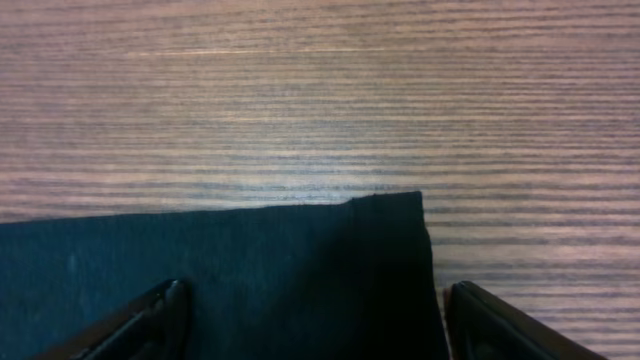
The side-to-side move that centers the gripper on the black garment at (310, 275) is 0.2 cm left.
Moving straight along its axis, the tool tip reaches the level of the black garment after 0.9 cm.
